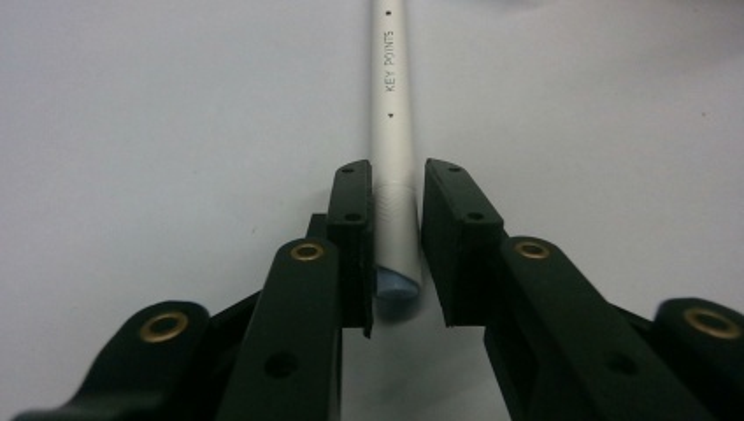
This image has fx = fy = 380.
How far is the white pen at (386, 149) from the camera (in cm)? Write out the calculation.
True size ≈ 1.1 cm
Edges: (372, 150), (412, 149)
Size in pixels = sqrt((412 - 372)^2 + (150 - 149)^2) = 40 px
Depth = focal length * true size / size in pixels = 380 * 1.1 / 40 = 10.5 cm
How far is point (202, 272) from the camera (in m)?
0.10
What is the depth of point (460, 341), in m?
0.10
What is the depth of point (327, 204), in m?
0.11
